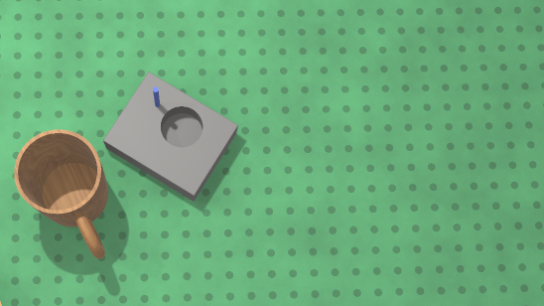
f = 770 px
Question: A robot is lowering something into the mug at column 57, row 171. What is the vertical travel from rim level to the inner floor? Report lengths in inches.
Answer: about 3.5 inches

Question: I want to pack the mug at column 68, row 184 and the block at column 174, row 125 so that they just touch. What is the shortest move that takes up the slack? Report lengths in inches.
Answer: about 0.7 inches

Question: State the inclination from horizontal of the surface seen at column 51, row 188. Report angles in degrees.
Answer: about 0°

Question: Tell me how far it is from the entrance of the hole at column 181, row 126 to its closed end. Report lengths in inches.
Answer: about 0.8 inches

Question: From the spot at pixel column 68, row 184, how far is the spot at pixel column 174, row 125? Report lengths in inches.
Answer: about 4.5 inches

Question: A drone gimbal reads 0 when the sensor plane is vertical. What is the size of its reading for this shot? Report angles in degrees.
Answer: about 74°

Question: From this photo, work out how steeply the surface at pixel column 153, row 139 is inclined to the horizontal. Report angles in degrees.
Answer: about 0°

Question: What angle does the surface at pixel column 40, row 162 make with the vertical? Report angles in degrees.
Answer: about 2°

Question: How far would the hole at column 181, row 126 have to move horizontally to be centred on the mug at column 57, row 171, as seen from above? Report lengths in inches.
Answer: about 4.6 inches

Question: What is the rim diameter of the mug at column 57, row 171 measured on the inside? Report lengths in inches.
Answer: about 2.6 inches

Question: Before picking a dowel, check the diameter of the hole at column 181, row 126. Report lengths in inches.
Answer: about 1.5 inches

